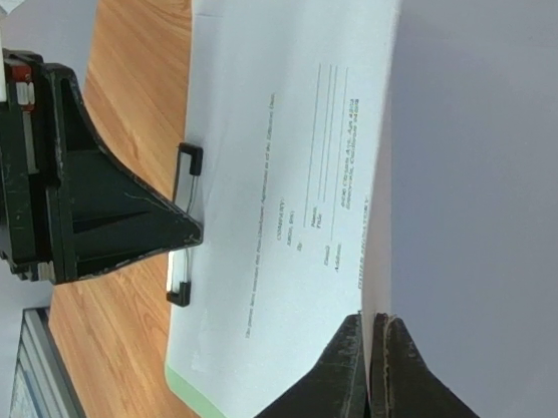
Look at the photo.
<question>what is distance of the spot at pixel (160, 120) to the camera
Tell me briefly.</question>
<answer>The depth of the spot at pixel (160, 120) is 42.8 cm.</answer>
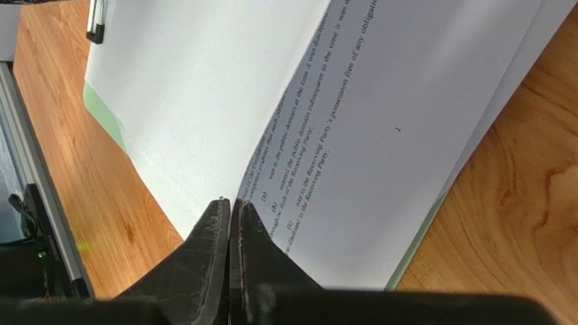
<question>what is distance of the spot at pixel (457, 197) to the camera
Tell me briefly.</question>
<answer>The depth of the spot at pixel (457, 197) is 17.0 cm.</answer>
